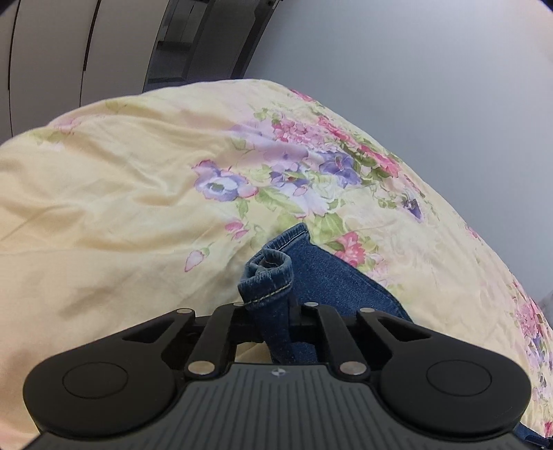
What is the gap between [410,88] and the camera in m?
1.33

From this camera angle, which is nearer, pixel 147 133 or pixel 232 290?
pixel 232 290

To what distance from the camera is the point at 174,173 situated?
0.24 metres

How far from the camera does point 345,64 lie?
1.47 meters

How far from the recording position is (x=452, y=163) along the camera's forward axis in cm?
138.5

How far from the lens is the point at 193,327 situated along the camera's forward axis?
87 millimetres

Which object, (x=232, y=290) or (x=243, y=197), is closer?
(x=232, y=290)

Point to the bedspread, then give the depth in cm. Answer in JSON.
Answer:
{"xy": [121, 207], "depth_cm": 18.4}

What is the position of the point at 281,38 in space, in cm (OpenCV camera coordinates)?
(2.9, -146.3, 156.6)

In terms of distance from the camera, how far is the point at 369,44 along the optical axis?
1320mm

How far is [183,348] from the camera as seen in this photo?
0.08 m

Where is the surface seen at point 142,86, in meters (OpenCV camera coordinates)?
(-0.799, -0.847, 1.193)

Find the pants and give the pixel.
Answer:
(272, 277)

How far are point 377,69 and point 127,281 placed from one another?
1.82m

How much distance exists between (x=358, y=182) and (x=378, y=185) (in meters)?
0.06

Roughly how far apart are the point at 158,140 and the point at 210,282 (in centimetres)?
17.0

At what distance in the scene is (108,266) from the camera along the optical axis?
0.15 meters

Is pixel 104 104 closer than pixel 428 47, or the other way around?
pixel 104 104

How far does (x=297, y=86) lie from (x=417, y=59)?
909 mm

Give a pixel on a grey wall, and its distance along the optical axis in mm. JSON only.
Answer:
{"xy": [414, 86], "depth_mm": 1311}
